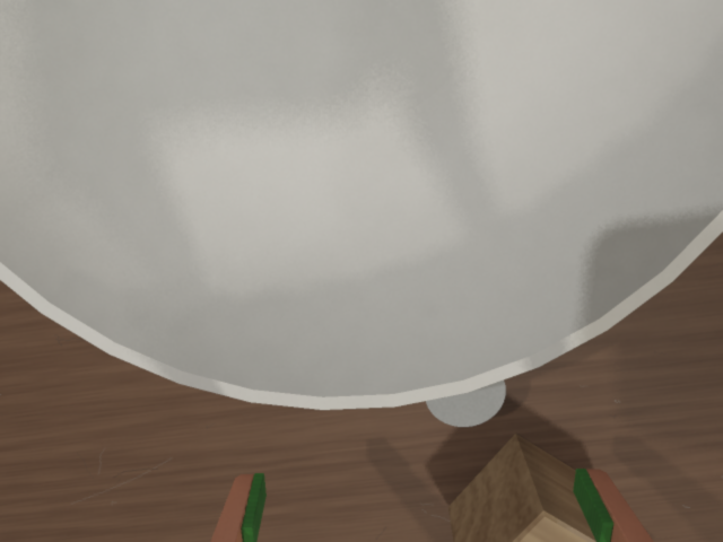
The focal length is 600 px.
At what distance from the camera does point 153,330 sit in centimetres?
12.6

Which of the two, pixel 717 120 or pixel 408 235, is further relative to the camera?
pixel 408 235

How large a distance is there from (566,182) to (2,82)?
0.122 m

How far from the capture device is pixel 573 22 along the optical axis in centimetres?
13.2

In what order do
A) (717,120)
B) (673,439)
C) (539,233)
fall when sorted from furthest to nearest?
(673,439)
(539,233)
(717,120)

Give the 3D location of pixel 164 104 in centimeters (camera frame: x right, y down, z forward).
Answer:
(-4.7, -3.9, 14.2)

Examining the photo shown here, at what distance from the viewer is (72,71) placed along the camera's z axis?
13.3cm

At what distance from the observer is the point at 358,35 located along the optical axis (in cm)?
13.8

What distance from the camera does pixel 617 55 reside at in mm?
129

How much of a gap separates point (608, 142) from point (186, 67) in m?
0.097

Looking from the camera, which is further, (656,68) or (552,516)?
(552,516)

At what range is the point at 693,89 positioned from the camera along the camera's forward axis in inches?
4.68

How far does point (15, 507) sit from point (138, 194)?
0.408ft

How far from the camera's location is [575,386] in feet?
0.570

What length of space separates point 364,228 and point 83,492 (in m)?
0.128

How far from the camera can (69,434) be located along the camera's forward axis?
0.601 feet

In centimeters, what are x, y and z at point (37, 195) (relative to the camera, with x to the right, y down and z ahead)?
(-6.8, -1.6, 12.6)

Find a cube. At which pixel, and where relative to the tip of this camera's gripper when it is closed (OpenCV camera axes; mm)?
(520, 500), offset (30, 19, 38)
